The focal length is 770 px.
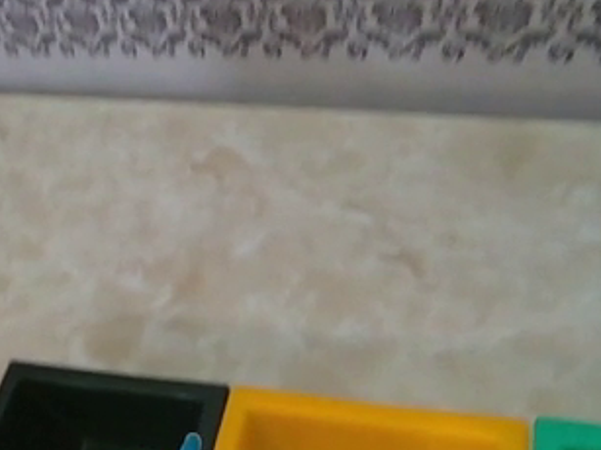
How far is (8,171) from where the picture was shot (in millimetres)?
588

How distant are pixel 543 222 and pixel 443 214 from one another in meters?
0.053

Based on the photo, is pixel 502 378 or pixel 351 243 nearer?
pixel 502 378

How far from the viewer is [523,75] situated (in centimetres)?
48.4

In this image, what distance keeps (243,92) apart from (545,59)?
20.8 centimetres

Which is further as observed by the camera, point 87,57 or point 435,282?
point 87,57

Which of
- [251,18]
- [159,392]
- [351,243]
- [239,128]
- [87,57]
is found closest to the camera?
[159,392]

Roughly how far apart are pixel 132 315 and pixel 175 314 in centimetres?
2.9

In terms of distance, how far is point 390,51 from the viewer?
0.500 meters

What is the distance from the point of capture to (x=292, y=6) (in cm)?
49.4

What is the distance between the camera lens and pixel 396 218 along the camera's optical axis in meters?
0.472

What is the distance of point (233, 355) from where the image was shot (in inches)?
17.29

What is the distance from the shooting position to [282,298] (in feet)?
1.495

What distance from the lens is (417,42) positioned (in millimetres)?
489

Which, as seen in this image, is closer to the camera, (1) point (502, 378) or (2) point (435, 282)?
(1) point (502, 378)

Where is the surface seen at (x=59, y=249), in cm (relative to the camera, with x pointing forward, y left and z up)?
(52.1, 16.8, -1.7)

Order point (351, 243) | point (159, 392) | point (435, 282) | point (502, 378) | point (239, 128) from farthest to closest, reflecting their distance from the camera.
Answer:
point (239, 128) > point (351, 243) > point (435, 282) > point (502, 378) > point (159, 392)

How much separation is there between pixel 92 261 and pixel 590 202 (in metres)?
0.304

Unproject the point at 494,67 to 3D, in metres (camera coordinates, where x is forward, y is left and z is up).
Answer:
(0.486, -0.114, 0.095)

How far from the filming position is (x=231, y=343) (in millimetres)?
444

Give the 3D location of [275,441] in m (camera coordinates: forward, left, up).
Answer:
(0.349, 0.012, -0.097)

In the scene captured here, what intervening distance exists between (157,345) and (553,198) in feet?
0.788

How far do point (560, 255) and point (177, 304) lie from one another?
0.712 feet
